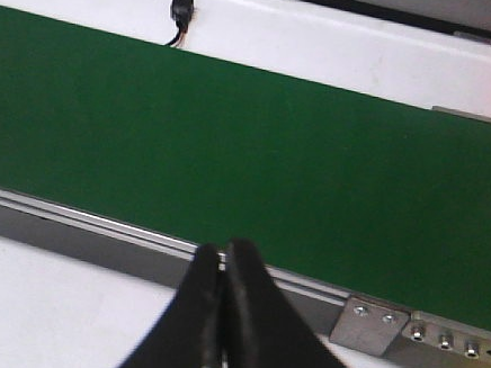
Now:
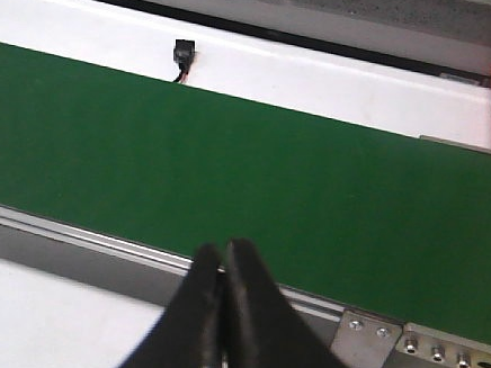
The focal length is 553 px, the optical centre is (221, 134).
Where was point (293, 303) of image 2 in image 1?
[296, 288]
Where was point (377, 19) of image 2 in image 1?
out of view
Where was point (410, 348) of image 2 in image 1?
[417, 335]
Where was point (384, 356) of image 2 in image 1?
[389, 339]
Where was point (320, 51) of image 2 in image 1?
[327, 6]
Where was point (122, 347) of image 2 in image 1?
[119, 326]
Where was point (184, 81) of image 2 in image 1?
[183, 42]
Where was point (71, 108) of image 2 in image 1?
[61, 76]
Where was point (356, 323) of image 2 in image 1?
[361, 309]
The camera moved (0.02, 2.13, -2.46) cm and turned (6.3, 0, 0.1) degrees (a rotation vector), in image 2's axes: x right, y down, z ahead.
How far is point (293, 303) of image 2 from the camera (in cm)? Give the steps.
In image 1: (296, 288)
Lens distortion: small
With the camera's turn undone = (296, 288) rotated by (-6.3, 0, -0.1) degrees = (299, 356)
Parallax in y = 356 - 303 = 53 px
Pixels from centre = 356 - 134 = 222 px
Depth = (focal length * move down - pixels from centre * move ahead) / parallax = (553 * 2.13 - 222 * (-2.46)) / 53 = (1177.89 - (-546.12)) / 53 = 1724.01 / 53 = 32.5 cm
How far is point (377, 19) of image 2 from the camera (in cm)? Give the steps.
In image 1: out of view, so can't triangulate
Depth by eye ~ 53.5 cm
